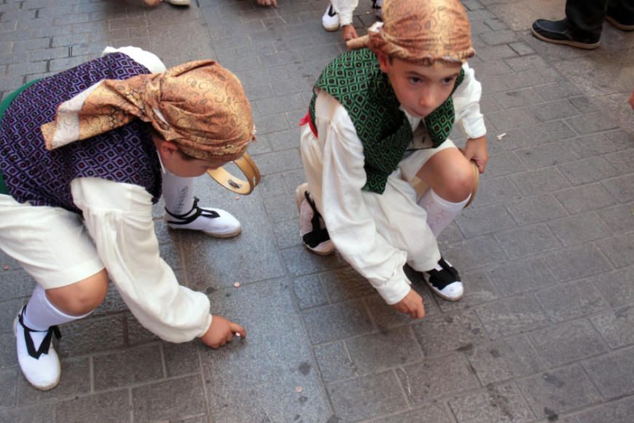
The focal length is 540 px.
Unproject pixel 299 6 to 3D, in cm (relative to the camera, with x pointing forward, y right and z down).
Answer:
(438, -14, -166)

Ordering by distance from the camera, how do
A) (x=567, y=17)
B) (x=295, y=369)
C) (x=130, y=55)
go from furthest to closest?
(x=567, y=17) → (x=295, y=369) → (x=130, y=55)

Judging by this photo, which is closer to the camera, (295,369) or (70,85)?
(70,85)

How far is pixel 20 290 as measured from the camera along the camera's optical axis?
7.63ft

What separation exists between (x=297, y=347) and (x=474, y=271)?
88 centimetres

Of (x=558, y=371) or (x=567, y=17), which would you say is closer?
(x=558, y=371)

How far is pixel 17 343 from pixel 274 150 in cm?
158

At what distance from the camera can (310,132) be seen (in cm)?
215

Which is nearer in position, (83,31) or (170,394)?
(170,394)

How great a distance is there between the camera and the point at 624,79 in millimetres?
3590

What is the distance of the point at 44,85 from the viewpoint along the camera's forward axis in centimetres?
170

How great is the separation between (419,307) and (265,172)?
124 cm

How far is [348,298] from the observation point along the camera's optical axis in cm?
235

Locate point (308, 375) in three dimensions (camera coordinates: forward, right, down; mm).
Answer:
(2102, -34, 634)

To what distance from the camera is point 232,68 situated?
3.65 m

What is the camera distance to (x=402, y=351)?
7.16 feet

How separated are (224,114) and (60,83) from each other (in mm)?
614

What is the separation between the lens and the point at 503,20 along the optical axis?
4.14 metres

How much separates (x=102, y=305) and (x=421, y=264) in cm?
135

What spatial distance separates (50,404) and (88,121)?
3.77 feet

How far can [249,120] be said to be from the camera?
5.03 ft

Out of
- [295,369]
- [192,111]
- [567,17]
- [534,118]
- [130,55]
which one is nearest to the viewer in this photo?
[192,111]

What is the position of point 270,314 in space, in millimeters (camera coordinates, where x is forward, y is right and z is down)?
(2299, -198, 435)
